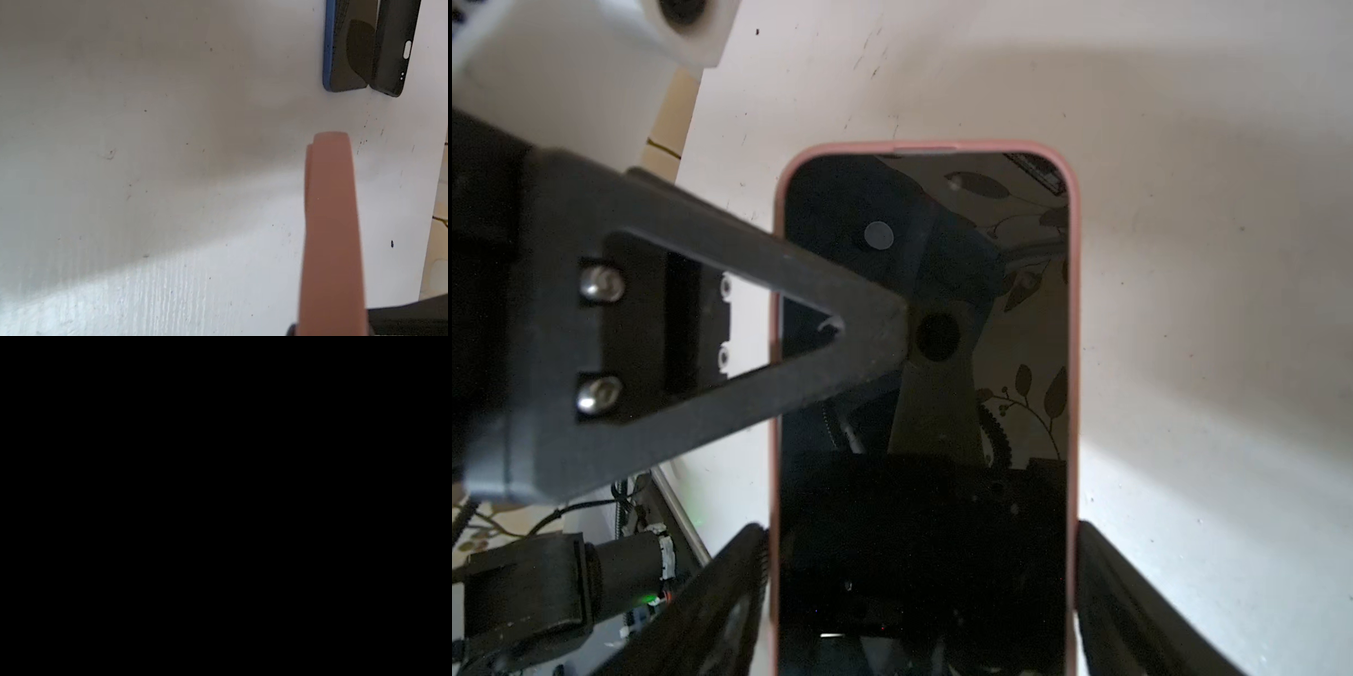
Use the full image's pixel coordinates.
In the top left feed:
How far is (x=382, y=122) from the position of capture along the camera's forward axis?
36.9 centimetres

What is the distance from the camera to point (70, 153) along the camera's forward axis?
169 mm

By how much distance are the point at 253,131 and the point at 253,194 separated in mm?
40

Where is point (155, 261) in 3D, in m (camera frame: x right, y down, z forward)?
(-0.031, 0.045, 0.208)

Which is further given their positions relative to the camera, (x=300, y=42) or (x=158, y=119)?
(x=300, y=42)

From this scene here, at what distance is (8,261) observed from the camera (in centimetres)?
16.5

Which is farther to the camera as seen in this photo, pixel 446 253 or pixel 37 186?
pixel 446 253

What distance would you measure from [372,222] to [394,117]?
0.118 meters

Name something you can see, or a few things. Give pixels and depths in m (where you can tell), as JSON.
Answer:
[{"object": "empty black case", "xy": [399, 12], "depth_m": 0.340}, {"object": "pink case", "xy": [328, 238]}]

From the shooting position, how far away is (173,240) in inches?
8.39

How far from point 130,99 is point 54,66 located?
31 mm

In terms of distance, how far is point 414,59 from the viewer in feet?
1.301

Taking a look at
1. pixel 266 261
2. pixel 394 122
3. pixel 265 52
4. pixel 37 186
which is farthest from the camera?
pixel 394 122

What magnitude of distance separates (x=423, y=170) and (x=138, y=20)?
47.6cm

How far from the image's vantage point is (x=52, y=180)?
0.547ft

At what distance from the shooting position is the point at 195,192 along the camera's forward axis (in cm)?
21.6

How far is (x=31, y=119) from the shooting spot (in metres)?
0.158

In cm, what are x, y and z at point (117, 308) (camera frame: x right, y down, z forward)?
(-4.6, 6.2, 20.0)
